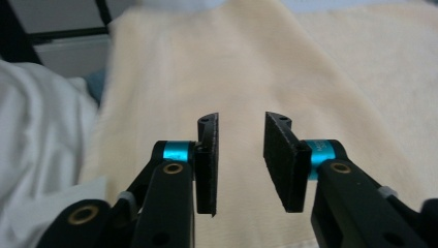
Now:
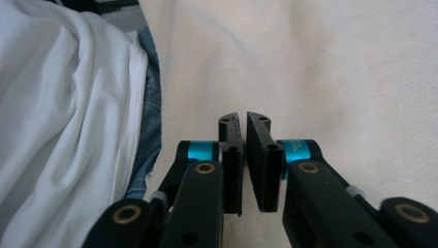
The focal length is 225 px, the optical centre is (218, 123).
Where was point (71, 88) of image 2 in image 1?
[23, 143]
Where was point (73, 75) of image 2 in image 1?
[26, 132]
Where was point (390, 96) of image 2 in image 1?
hidden
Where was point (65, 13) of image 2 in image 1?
[10, 71]
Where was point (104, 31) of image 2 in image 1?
[52, 83]
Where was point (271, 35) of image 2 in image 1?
[204, 90]
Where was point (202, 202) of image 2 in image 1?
on the gripper
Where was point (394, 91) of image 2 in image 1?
hidden
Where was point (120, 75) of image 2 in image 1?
[72, 126]
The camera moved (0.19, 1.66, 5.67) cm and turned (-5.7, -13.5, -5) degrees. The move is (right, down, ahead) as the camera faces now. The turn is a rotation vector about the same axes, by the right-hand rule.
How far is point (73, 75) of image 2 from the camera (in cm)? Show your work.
Same point in image 1: (26, 132)
Lens distortion: small
Corrected for the turn = (26, 132) rotated by (5.7, 13.5, 5) degrees = (104, 98)
Shift in x = 104 - 73 = 31 px
Pixels from centre = 104 - 218 = -114 px
Depth = (focal length * move right - pixels from centre * move ahead) / shift = (225 * 0.19 - (-114) * 5.67) / 31 = (42.75 - (-646.38)) / 31 = 689.13 / 31 = 22.2 cm
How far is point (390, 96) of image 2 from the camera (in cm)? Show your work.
Same point in image 1: hidden, so can't triangulate
Estimated depth ≈ 17.2 cm
